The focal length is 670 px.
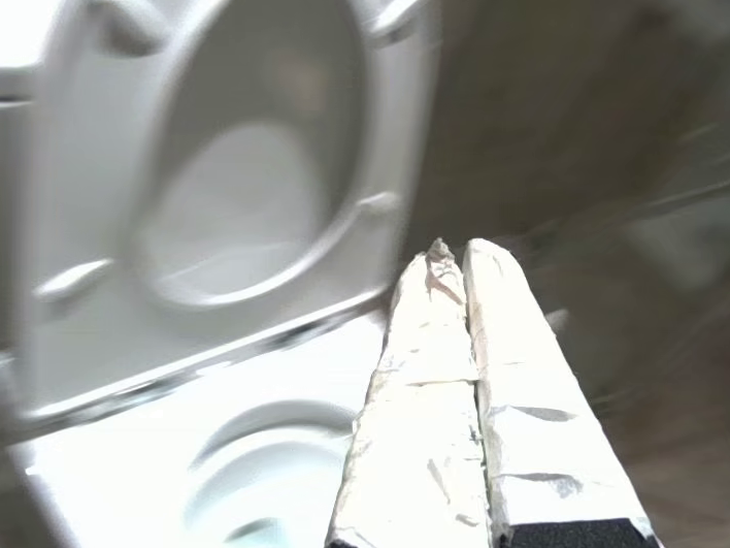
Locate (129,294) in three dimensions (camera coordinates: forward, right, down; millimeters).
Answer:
(572, -197, 18)

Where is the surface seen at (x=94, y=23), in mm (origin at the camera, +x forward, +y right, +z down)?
(414, -161, -149)

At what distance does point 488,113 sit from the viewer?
3.897 feet

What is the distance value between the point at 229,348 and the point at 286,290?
0.278 feet

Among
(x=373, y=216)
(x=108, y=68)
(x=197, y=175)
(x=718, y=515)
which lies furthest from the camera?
(x=718, y=515)

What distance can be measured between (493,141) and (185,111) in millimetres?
836

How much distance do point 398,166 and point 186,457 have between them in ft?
1.154

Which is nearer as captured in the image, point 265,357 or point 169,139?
point 169,139

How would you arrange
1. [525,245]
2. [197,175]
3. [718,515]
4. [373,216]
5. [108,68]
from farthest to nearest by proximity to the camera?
[525,245]
[718,515]
[373,216]
[197,175]
[108,68]

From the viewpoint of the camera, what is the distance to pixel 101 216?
508 mm

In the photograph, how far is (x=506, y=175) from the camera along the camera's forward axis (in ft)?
4.396

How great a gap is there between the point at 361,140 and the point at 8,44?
0.951ft

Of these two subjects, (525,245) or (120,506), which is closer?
(120,506)

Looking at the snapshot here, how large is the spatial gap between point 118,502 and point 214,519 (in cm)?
15.4

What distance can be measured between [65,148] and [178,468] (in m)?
0.320

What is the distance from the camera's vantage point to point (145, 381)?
2.131 feet

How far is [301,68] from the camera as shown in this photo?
0.546 meters

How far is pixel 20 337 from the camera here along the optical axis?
53.1cm

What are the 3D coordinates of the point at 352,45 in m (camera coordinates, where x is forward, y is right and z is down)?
(0.551, -0.010, -0.183)

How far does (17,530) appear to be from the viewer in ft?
3.078

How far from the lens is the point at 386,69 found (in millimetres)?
586

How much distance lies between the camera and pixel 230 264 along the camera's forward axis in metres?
0.641
